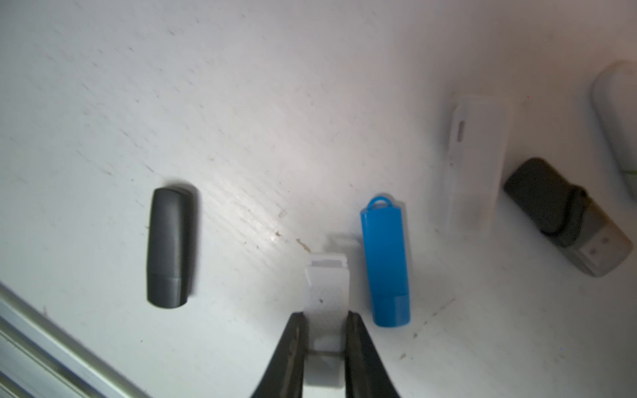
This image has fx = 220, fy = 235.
depth to the blue drive ... 93 millimetres
the blue drive span ... 55 millimetres
the blue drive span across ... 17 millimetres
